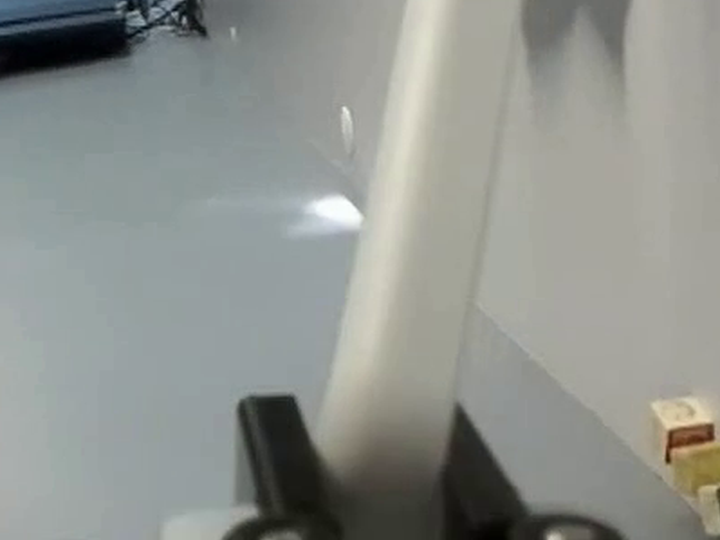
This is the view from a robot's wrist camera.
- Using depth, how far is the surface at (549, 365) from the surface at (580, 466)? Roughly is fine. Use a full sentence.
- The distance separating the surface at (549, 365) and the surface at (580, 466) is roughly 24 cm.
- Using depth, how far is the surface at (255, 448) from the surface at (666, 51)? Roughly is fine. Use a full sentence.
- The distance separating the surface at (255, 448) and the surface at (666, 51) is roughly 83 cm.
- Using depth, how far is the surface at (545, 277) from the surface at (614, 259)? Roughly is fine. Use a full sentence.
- The distance separating the surface at (545, 277) and the surface at (614, 259) is roughly 22 cm.
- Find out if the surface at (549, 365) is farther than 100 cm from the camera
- Yes.
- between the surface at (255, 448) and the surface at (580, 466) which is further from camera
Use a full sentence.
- Of the surface at (255, 448) and the surface at (580, 466), the one with the larger depth is the surface at (580, 466).
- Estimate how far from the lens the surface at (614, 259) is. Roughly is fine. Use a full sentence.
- The surface at (614, 259) sits 112 cm from the camera.
